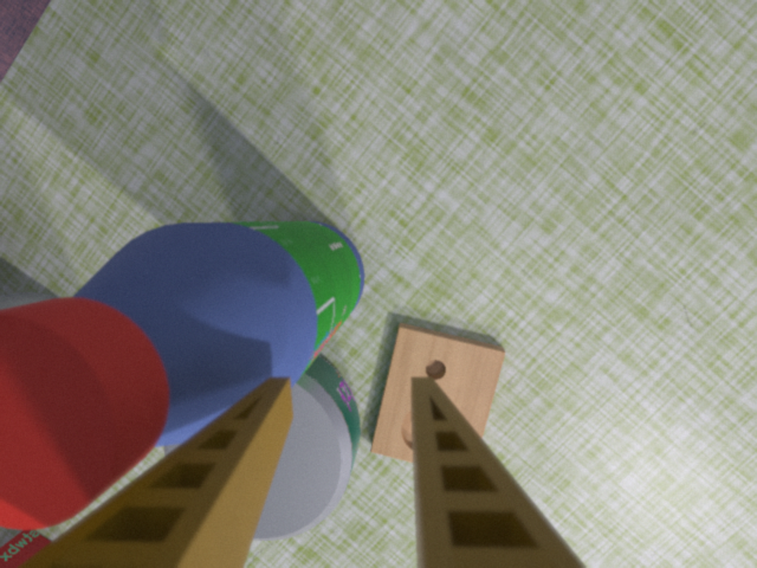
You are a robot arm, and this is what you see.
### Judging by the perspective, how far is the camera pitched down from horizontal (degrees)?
80

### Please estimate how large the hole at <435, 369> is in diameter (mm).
9

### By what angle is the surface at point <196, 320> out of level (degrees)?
68

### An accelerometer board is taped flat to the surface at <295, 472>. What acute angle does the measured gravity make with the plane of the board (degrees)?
90

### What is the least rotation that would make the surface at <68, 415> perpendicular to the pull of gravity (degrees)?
0

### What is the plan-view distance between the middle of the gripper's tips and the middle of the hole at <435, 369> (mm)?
38

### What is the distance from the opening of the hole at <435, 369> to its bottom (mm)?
7

